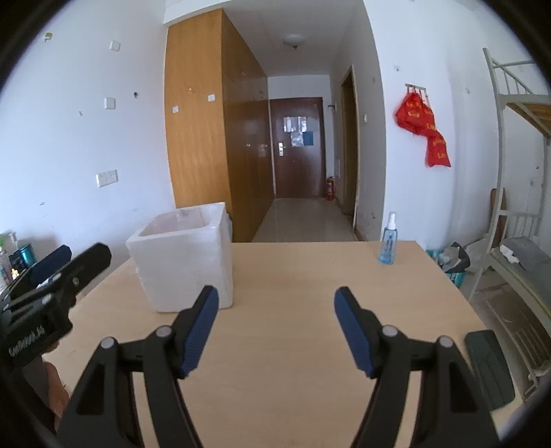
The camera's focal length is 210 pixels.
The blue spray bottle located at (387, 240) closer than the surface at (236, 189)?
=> Yes.
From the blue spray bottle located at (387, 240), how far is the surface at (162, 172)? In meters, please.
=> Approx. 1.80 m.
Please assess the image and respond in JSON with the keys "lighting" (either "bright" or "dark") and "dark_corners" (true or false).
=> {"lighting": "bright", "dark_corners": true}
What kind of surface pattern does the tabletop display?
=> The tabletop is a mostly plain, light tan surface with a faint wood-like appearance.
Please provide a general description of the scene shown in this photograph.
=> The photograph shows a room with white walls, seen across a light wooden tabletop that holds a white plastic bin, a bottle of blue liquid and a dark, flat object. A tall wooden cabinet and a hallway leading to a closed brown door are in the background, with a metal bunk bed on the right. Black gripper fingers are visible at the bottom and left of the frame.
